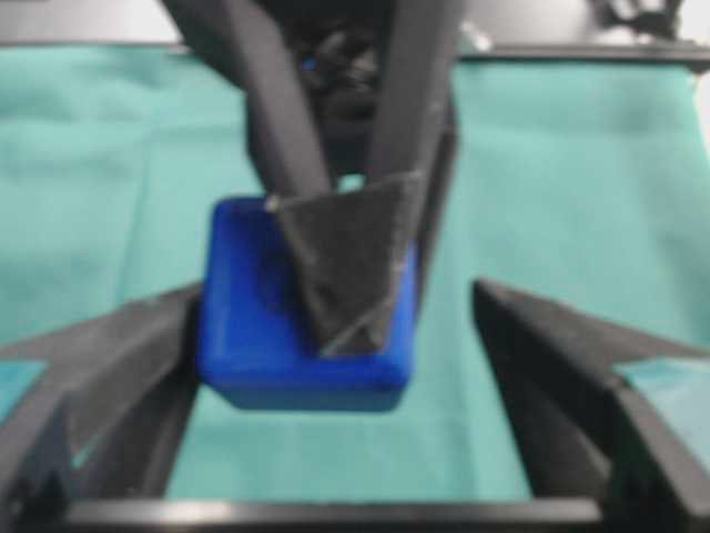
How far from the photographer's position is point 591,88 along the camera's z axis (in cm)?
62.6

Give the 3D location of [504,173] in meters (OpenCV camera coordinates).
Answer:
(0.129, -0.071, 0.566)

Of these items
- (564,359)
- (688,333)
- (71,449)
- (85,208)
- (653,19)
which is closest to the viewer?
(71,449)

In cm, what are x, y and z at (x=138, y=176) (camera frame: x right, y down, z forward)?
(-16.2, -6.8, 55.7)

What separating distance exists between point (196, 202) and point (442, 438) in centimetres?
25.5

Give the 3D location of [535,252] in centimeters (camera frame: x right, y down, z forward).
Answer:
(14.2, -0.7, 52.1)

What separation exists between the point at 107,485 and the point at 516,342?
8.0 cm

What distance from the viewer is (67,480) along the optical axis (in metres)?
0.091

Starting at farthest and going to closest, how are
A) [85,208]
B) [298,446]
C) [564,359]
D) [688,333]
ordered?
1. [85,208]
2. [688,333]
3. [298,446]
4. [564,359]

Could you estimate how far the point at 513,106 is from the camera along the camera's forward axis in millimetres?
611

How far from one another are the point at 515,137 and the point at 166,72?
308 millimetres

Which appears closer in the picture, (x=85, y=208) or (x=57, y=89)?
(x=85, y=208)

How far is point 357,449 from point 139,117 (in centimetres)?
34.0

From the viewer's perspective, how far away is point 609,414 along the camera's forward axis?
99 mm

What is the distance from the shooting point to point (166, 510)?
7.6 centimetres

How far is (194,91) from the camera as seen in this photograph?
0.614 meters

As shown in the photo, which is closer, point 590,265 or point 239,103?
point 590,265

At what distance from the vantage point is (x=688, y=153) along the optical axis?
1.915ft

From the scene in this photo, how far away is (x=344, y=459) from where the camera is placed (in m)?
0.427

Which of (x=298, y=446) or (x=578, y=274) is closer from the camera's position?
(x=298, y=446)

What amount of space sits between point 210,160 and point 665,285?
0.358m

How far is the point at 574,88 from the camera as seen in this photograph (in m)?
0.626

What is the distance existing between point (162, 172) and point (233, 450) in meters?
0.239
